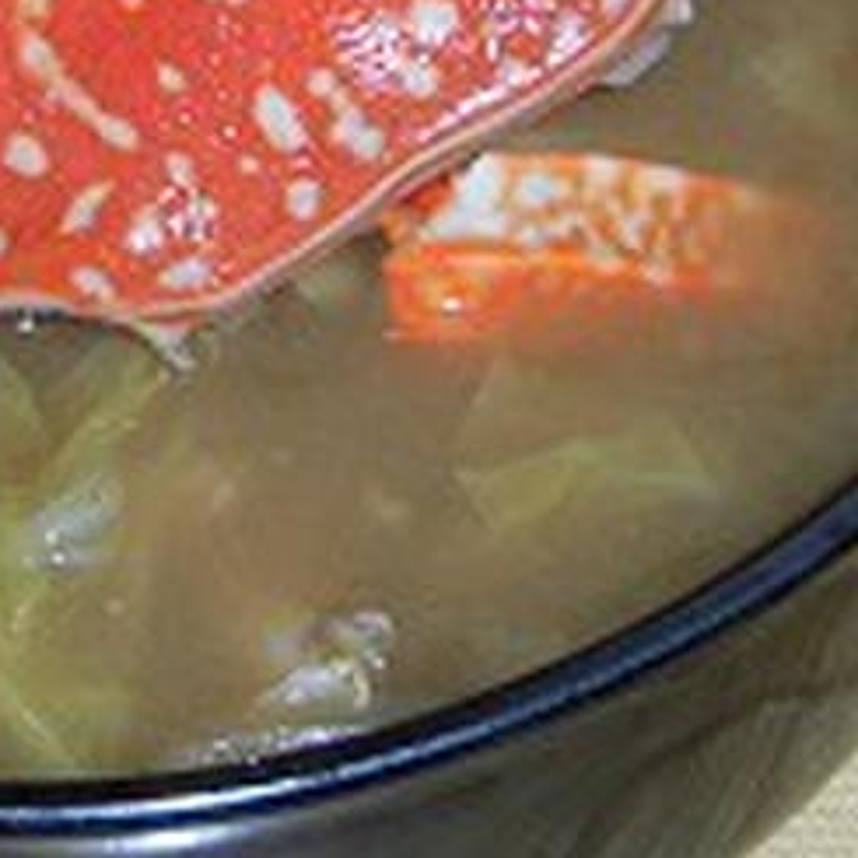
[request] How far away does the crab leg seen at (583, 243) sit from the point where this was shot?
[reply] From where the picture was taken, the crab leg seen at (583, 243) is about 53.9cm away.
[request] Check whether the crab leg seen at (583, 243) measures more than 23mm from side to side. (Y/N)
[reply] N.
